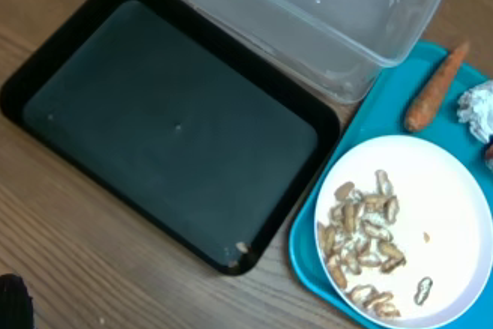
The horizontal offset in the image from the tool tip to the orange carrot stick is 162 millimeters right.
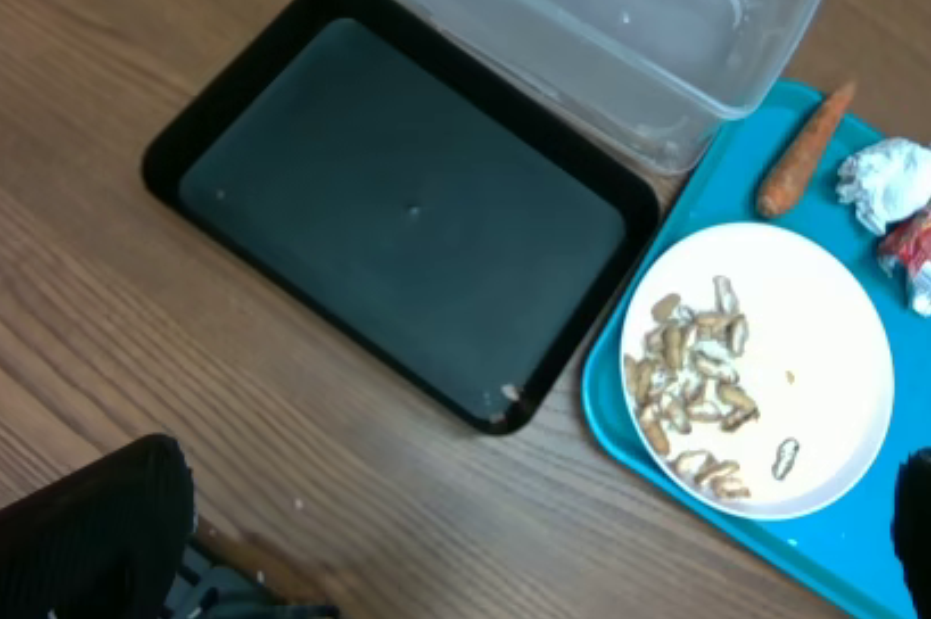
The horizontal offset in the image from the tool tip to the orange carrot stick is 162 millimeters right.
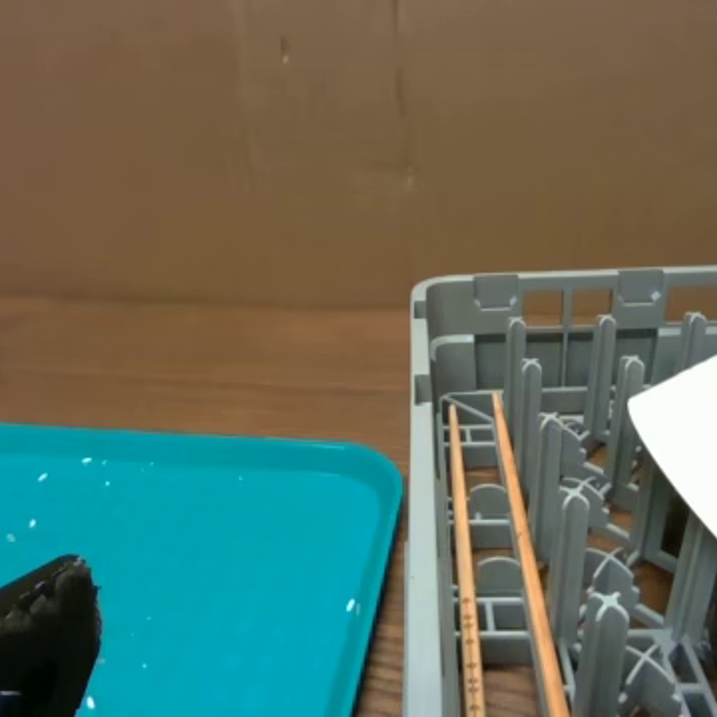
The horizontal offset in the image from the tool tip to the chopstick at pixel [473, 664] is 27 millimeters right.
